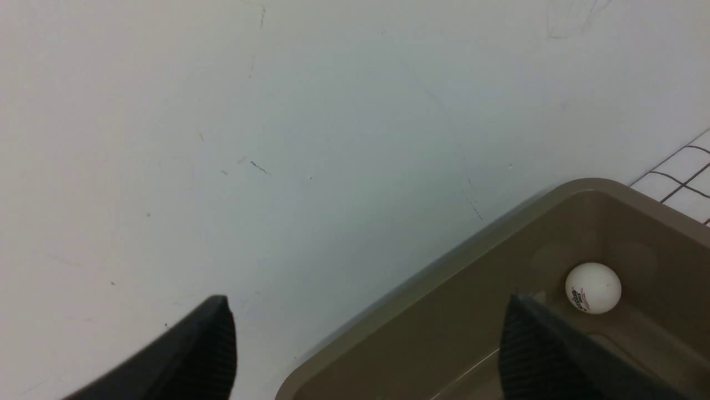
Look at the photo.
How far into the scene is point [593, 43], counting from the camera? Reply in plain English.
About 37 cm.
How far into the scene is point [364, 85], counting from the camera? Reply in plain English.
About 31 cm.
How far into the scene is point [597, 322], counting from the camera? Reply in plain English.
About 40 cm.
How far into the scene is point [622, 215], counting from the camera? Reply in plain English.
About 37 cm.
